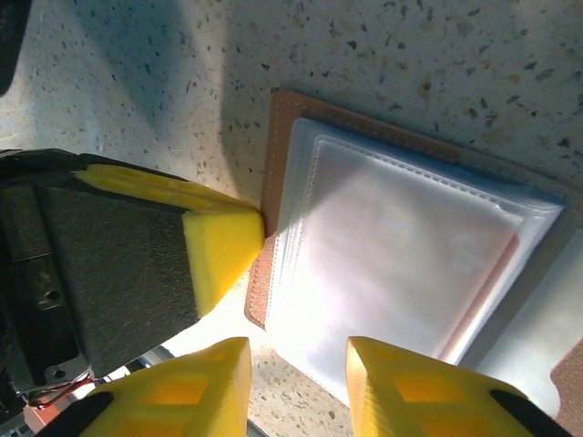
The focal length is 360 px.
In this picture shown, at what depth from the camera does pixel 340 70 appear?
0.328 feet

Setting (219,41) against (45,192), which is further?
(219,41)

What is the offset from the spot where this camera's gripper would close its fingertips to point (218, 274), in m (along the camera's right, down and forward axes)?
(-0.025, -0.018, 0.019)

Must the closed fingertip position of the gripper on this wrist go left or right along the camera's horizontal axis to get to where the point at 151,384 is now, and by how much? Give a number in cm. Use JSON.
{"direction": "left", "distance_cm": 2.9}

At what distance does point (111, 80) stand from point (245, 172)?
87 mm

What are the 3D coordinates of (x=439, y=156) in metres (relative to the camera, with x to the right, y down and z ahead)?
(0.039, -0.017, 0.094)

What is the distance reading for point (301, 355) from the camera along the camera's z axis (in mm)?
139

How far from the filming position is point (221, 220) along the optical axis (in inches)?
4.34

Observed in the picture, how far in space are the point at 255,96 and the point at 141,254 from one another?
0.209 ft

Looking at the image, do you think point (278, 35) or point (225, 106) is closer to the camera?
point (278, 35)

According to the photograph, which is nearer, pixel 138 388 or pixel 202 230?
pixel 138 388

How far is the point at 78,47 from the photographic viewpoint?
17.1cm

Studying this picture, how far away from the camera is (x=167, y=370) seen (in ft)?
0.236

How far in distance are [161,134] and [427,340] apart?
135mm

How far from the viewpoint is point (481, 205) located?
3.07 inches

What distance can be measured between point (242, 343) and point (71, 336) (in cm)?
6.0

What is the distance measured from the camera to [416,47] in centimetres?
8.7

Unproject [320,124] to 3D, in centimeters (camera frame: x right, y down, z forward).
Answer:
(0.8, -2.8, 10.3)

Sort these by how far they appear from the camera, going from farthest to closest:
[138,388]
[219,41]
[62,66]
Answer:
[62,66] > [219,41] > [138,388]

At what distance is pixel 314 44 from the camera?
0.333ft

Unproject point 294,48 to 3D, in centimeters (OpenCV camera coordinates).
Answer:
(0.1, -5.2, 10.6)

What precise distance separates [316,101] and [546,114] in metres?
0.059

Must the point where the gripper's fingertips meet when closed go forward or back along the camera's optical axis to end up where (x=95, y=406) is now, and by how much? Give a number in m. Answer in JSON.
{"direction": "back", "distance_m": 0.033}

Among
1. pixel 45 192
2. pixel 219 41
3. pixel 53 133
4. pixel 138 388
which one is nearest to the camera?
pixel 138 388

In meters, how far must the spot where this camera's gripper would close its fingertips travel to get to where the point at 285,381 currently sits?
0.099

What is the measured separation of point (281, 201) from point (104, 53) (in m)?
0.115

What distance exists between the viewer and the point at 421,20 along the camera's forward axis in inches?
3.30
